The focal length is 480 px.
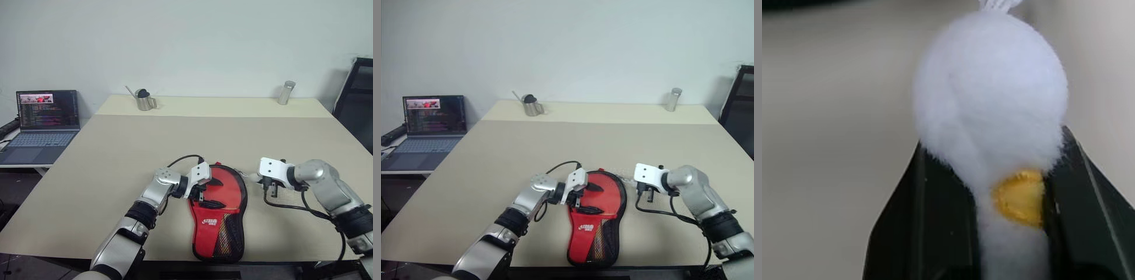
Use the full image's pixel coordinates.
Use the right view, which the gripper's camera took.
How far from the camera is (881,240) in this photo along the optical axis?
67 mm

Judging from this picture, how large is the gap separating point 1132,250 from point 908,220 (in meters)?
0.030

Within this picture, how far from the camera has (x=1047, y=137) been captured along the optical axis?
72 mm

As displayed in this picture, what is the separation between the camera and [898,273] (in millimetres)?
64

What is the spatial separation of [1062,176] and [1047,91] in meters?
0.013

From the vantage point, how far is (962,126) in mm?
72

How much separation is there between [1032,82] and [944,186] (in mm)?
20

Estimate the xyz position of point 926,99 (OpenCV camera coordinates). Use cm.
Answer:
(-0.3, -0.6, 7.6)

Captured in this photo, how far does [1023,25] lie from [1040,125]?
1.8cm

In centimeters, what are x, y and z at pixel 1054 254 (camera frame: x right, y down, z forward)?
(1.4, 1.5, 6.7)

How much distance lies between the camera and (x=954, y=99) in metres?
0.072

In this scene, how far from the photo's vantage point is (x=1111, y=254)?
6.3 centimetres

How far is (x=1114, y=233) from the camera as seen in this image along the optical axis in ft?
0.215

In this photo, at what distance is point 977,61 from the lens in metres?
0.072

